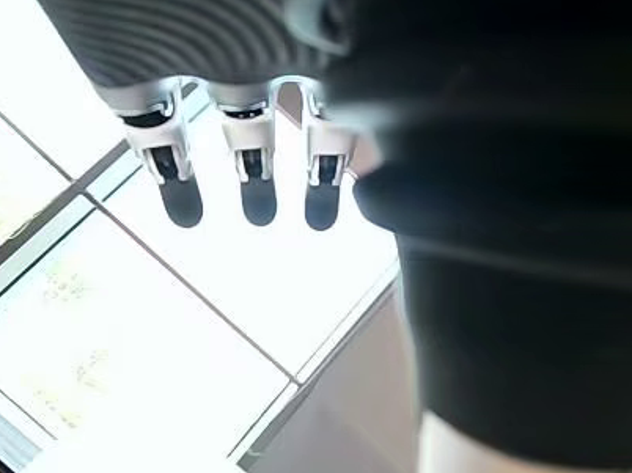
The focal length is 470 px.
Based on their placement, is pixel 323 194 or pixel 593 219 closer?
pixel 593 219

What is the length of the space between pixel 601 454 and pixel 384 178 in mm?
49

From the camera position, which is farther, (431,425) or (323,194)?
(323,194)

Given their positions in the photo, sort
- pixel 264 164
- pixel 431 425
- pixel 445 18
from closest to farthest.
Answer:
pixel 445 18, pixel 431 425, pixel 264 164

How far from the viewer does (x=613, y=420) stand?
67 millimetres

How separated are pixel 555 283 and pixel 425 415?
0.108 feet

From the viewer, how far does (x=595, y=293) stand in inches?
2.47

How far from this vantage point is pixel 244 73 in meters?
0.09

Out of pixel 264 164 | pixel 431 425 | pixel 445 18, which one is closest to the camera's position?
pixel 445 18

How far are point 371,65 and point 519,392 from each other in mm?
50

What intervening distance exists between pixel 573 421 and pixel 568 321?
0.051ft

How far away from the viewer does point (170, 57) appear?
9.0 centimetres

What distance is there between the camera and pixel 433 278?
0.07 metres

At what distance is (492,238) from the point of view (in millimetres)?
64

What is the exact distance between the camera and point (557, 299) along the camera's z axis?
2.53 inches

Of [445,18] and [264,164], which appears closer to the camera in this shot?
[445,18]

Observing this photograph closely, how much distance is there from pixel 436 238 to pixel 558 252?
0.01 metres

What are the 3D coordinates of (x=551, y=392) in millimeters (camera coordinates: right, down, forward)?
(32, 22, 68)

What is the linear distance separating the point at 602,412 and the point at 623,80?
0.04 meters

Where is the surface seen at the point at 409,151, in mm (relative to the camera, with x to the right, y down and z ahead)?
(12, -11, 65)

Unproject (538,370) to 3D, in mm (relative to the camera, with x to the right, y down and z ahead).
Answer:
(30, 19, 68)

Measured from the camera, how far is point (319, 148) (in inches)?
5.91

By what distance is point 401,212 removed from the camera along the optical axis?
0.07 metres
